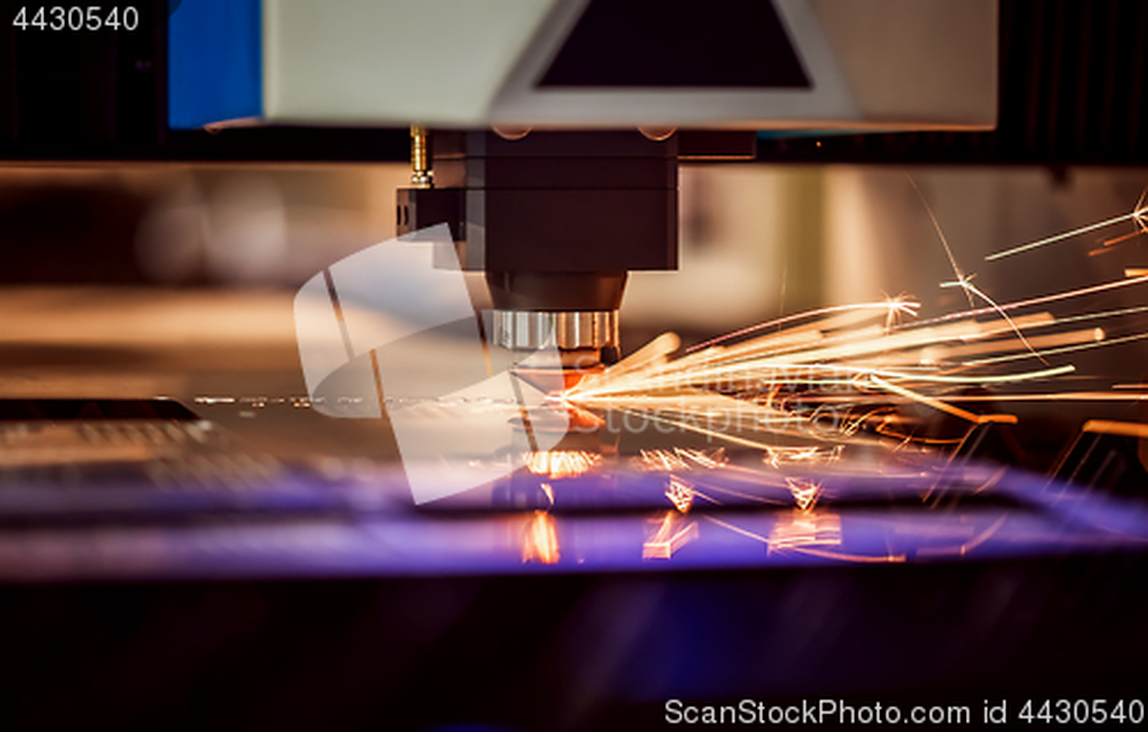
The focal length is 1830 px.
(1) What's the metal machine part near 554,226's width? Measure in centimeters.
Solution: 10.7
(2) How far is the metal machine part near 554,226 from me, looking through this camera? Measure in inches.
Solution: 27.4
